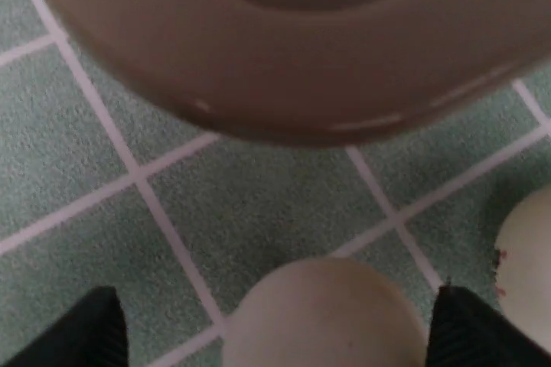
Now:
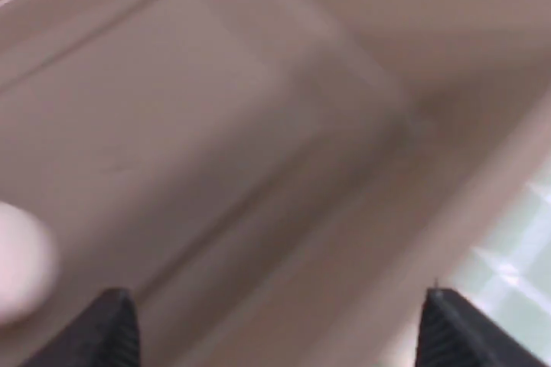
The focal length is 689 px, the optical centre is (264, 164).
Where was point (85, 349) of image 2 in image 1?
on the gripper
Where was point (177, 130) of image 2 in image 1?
out of view
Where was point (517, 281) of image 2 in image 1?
out of view
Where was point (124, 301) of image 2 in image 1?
on the gripper
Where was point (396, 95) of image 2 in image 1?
out of view
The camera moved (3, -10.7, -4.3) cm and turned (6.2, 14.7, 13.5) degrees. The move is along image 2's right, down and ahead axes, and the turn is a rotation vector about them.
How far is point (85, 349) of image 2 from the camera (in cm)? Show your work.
In image 1: it moves with the camera, so can't triangulate
Estimated depth ≈ 9.2 cm
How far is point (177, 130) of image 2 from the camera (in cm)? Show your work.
In image 1: out of view, so can't triangulate
Estimated depth ≈ 28.1 cm
